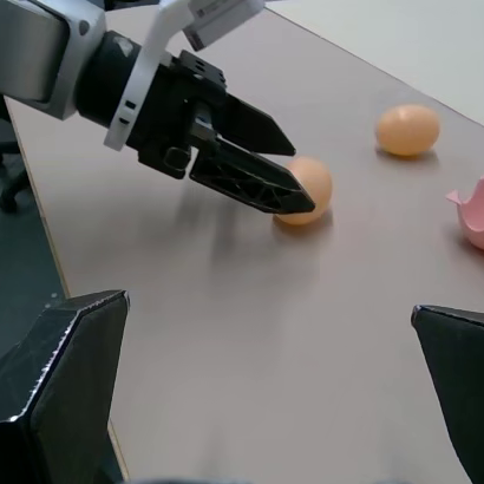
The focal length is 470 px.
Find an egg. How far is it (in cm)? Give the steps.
Position in the image: (407, 129)
Edges: (375, 131), (439, 131)
Apparent size = 439 - 375 = 64 px
Actual size ≈ 4.8 cm
Depth = focal length * actual size / apparent size = 470 * 4.8 / 64 = 35.2 cm
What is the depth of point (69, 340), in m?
0.069
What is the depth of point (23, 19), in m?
0.218
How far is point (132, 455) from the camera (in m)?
0.192
